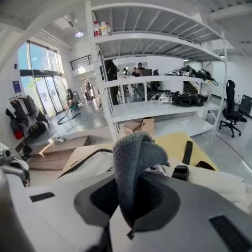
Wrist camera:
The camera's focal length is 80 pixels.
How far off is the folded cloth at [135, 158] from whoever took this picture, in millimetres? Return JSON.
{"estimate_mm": 73}
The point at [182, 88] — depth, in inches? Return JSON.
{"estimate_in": 122.7}
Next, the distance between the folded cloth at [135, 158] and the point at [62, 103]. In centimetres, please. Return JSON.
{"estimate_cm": 617.8}
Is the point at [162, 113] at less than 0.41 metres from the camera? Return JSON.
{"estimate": false}
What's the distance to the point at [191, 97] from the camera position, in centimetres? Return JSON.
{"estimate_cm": 96.8}
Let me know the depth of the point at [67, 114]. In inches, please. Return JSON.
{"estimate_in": 130.3}
